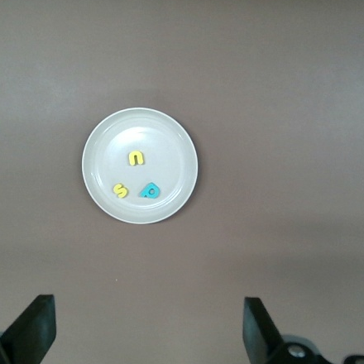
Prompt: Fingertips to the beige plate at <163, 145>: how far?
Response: 41.5 centimetres

